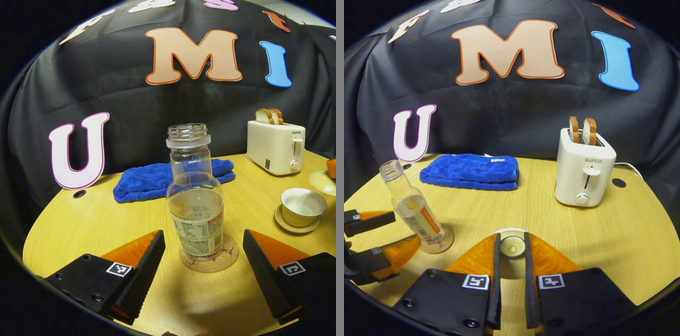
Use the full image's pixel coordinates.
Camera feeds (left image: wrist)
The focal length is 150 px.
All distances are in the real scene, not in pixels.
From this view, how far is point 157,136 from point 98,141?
8.30 inches

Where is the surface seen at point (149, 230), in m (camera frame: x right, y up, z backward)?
(-0.038, -0.126, -0.250)

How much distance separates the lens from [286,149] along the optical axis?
0.29 m

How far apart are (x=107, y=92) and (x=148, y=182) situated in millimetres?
379

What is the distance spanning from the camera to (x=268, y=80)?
393 millimetres

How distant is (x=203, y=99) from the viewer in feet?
1.52

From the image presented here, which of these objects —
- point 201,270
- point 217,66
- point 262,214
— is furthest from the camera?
point 217,66

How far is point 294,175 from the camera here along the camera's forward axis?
317mm

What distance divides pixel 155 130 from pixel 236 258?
1.539 feet

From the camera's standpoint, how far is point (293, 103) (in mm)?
413

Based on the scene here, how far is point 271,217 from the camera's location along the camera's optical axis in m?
0.21

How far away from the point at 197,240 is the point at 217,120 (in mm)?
488

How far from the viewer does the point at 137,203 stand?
1.114ft

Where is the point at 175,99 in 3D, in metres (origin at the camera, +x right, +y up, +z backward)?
(0.012, 0.261, -0.454)

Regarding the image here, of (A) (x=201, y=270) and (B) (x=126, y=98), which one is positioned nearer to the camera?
(A) (x=201, y=270)

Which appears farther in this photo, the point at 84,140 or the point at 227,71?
the point at 84,140

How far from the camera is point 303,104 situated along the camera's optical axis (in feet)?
1.30
